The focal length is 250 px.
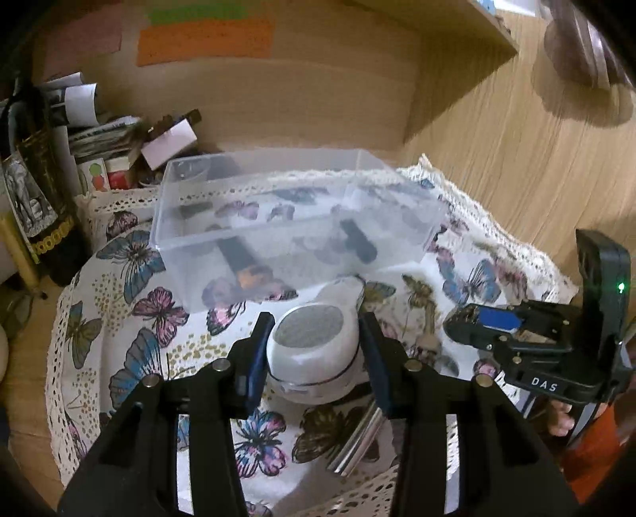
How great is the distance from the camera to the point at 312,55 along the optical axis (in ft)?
0.967

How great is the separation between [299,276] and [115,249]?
0.651 ft

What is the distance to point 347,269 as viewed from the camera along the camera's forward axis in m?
0.222

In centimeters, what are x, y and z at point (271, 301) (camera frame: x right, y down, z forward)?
(-3.8, 3.6, 19.5)

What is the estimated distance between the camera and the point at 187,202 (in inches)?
10.60

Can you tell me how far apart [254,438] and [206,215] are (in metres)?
0.245

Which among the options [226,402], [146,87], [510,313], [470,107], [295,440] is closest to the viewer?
[226,402]

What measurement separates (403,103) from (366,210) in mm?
405

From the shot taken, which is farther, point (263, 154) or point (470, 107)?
point (470, 107)

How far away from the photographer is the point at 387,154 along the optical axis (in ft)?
1.640

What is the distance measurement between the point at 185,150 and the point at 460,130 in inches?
17.90

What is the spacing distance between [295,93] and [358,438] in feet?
1.438

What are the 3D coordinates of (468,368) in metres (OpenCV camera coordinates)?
(0.129, 0.095, 0.165)

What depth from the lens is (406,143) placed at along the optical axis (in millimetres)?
478

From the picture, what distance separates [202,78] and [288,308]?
0.337 meters

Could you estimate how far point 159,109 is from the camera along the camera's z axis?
251mm

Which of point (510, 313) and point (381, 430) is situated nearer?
point (381, 430)

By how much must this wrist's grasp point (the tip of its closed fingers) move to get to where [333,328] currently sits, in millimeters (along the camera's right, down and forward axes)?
(6, -6, -36)

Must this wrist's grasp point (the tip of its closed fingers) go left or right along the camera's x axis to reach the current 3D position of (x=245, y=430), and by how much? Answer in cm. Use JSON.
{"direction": "left", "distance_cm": 4.4}

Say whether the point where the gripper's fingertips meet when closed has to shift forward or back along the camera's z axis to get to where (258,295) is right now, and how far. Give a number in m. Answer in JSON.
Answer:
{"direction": "forward", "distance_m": 0.063}

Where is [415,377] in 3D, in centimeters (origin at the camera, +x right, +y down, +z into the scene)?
(3.1, 3.9, 6.7)

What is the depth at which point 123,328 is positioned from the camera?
0.142 metres

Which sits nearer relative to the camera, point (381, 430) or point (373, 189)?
point (381, 430)

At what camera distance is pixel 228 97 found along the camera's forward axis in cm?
29.4

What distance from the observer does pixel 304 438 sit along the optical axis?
11.8 centimetres

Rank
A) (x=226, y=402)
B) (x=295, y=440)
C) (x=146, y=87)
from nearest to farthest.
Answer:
1. (x=226, y=402)
2. (x=295, y=440)
3. (x=146, y=87)

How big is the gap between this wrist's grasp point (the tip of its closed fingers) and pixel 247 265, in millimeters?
66
